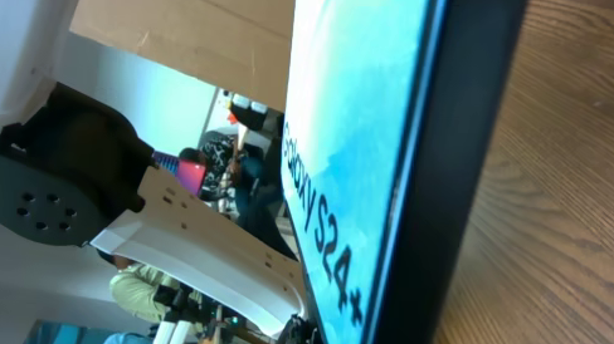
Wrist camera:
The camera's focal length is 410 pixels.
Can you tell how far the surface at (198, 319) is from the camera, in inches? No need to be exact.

Around 62 in.

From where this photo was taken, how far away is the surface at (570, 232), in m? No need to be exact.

Roughly 0.32 m.

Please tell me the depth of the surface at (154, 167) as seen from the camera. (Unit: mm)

320 mm or so.

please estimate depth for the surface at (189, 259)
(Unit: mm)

317 mm or so.

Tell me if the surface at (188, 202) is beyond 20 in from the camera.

No

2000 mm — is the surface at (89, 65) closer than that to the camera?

No

